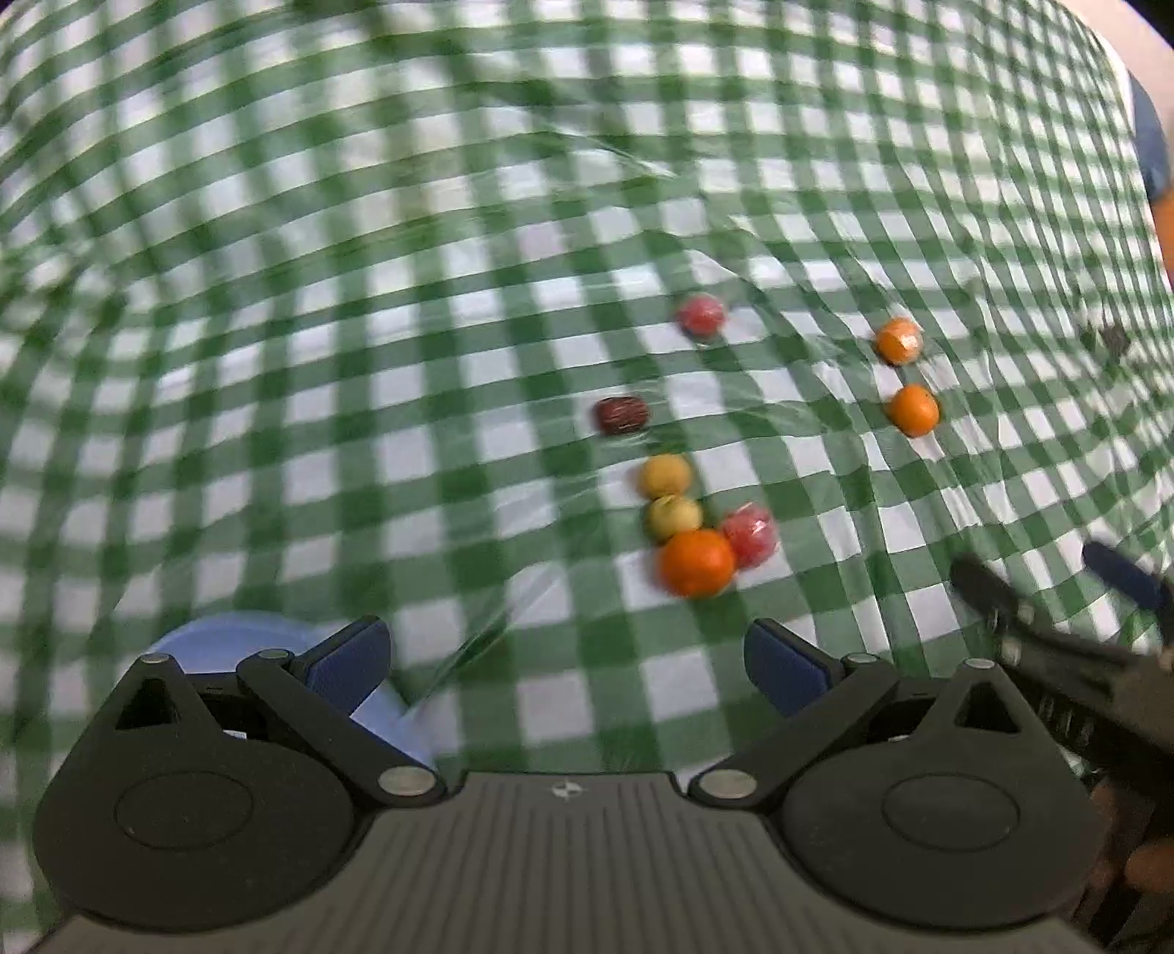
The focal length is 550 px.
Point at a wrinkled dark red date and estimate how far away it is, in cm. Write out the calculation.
Pixel: (617, 415)
Endpoints: (595, 419), (648, 411)
Apparent span = sqrt((648 - 595)^2 + (419 - 411)^2) = 54 px
Physical span: about 3.2 cm
Depth = focal length * physical span / apparent span = 550 * 3.2 / 54 = 32.6 cm
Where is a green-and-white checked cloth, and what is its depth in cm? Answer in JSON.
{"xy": [328, 276], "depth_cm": 38.9}
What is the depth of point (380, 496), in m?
0.30
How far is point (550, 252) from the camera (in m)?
0.40
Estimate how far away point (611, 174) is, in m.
0.40
